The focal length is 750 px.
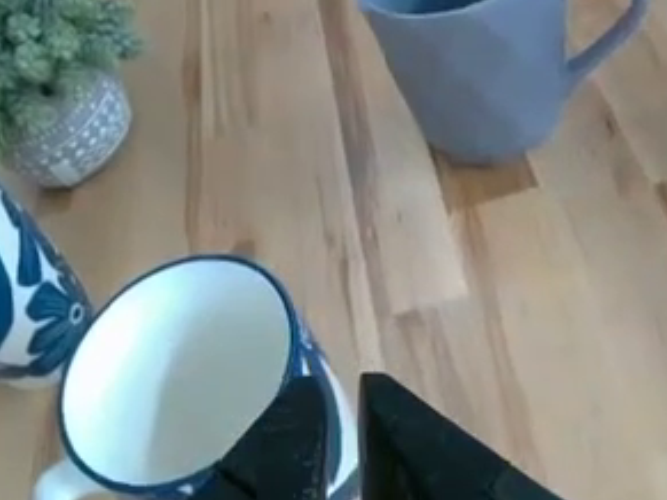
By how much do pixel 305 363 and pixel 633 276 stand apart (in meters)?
0.164

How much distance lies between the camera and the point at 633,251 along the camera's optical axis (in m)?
0.326

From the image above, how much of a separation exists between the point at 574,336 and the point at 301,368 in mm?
141

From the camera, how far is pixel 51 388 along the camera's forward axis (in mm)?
383

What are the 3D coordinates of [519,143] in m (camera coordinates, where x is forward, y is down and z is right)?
(0.367, -0.051, 0.088)

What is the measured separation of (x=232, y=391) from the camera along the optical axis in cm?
22.4

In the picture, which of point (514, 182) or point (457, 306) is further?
point (514, 182)

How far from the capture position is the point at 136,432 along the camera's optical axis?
23.0 centimetres

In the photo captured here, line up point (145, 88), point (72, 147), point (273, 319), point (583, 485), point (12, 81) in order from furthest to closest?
1. point (145, 88)
2. point (72, 147)
3. point (12, 81)
4. point (583, 485)
5. point (273, 319)

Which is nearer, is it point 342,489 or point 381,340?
point 342,489

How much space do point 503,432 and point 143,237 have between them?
237mm

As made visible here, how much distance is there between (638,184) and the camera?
1.130ft

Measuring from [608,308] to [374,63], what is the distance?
8.47 inches

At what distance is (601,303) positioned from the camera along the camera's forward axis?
31.6cm

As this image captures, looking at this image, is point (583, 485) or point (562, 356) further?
point (562, 356)

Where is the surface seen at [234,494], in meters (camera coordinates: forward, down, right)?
(0.067, 0.022, -0.009)

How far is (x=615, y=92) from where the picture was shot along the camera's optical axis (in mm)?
381

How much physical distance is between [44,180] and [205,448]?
1.017 feet

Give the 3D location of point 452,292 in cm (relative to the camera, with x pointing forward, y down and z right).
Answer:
(34.2, 1.9, 5.3)

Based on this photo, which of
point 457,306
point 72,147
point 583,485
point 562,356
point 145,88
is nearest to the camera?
point 583,485

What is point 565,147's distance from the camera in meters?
0.370

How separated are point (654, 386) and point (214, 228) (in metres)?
0.236

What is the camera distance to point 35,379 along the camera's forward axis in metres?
0.373
